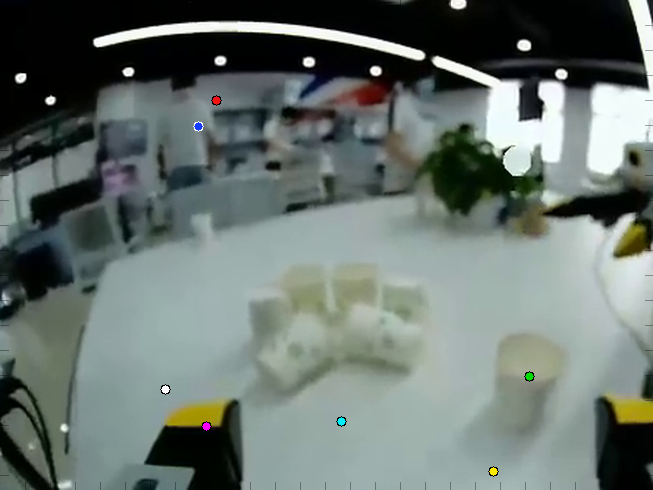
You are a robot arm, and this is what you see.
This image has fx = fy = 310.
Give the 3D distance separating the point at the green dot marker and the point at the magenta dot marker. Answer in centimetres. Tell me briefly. approx 23.5 centimeters
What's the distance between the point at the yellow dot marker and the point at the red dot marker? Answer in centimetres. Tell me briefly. Around 534.0 centimeters.
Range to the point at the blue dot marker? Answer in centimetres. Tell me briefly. About 217.7 centimeters.
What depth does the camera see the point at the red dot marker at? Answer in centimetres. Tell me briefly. Roughly 445.9 centimeters.
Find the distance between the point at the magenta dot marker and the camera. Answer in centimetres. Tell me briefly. I'd say 8.6 centimeters.
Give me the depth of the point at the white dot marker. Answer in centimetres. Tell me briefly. It's 34.1 centimeters away.
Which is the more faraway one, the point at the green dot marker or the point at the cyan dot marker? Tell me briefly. The point at the cyan dot marker, I'd say.
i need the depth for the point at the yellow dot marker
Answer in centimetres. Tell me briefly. I'd estimate 19.0 centimeters.
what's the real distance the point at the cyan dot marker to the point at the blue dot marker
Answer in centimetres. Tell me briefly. That's roughly 241.9 centimeters.
